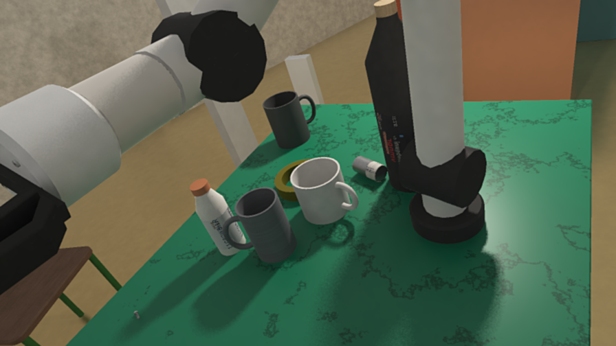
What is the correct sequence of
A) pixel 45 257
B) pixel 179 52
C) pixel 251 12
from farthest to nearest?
pixel 251 12 > pixel 179 52 > pixel 45 257

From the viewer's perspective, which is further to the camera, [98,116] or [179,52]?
[179,52]

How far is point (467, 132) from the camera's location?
770 mm

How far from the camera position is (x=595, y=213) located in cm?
161.2

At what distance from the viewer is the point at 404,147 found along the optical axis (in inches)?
24.49

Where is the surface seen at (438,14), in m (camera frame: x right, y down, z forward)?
(0.138, -0.167, 0.408)

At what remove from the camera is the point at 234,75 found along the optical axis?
0.363m

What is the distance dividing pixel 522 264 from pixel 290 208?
0.394 m

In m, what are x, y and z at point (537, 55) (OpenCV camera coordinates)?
(1.235, -0.631, 2.090)

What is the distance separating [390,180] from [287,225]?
8.33 inches

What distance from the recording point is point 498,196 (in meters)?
0.611

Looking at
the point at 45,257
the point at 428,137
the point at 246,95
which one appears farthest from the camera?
the point at 428,137

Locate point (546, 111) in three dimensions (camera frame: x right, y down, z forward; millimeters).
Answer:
(462, -119, 752)

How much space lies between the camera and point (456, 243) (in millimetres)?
562

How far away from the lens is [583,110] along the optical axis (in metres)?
0.721

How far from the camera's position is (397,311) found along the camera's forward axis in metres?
0.503

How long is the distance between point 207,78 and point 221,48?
30 mm

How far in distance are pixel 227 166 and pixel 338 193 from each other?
2263mm

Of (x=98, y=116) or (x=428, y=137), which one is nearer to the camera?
(x=98, y=116)

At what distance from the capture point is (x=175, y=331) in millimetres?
580

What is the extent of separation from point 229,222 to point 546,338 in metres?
0.439

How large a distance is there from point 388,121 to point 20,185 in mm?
483

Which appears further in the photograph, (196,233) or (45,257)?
(196,233)
